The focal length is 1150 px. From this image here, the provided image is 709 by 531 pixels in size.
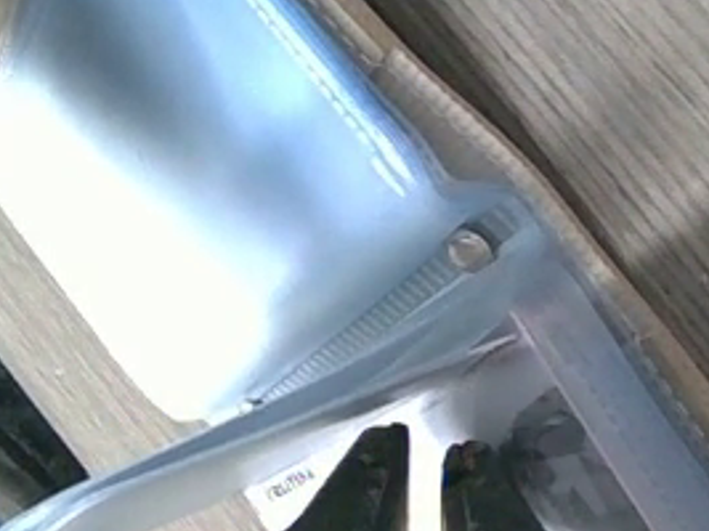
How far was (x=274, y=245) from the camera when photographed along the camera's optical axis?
0.16m

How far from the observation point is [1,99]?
0.20 m

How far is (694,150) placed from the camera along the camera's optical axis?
0.378 feet

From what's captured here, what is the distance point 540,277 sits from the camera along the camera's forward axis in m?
0.13

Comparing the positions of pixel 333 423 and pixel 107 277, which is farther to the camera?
pixel 107 277

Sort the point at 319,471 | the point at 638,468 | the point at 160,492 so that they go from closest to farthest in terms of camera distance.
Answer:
1. the point at 638,468
2. the point at 160,492
3. the point at 319,471

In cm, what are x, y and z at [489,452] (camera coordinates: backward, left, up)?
(-13.1, -1.6, -2.2)

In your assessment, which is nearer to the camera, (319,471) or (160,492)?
(160,492)

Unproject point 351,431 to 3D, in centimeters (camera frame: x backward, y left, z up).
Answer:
(-16.2, 0.0, -2.4)

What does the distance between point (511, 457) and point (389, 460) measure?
0.02 meters

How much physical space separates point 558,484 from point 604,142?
1.70 inches

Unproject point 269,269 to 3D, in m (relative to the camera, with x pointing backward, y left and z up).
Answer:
(-0.161, 0.011, -0.001)

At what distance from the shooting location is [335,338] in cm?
16.0

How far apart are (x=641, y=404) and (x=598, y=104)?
3.4 cm

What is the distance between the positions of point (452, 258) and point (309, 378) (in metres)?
0.04

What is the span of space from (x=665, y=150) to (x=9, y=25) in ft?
0.37

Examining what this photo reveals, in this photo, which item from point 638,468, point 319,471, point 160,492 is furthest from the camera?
point 319,471

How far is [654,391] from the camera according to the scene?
0.13 metres

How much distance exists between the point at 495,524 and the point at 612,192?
0.04m

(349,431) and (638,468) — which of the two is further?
(349,431)

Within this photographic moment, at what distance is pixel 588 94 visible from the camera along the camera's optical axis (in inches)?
4.80

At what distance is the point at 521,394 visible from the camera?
137mm

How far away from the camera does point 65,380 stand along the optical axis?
26.6 cm
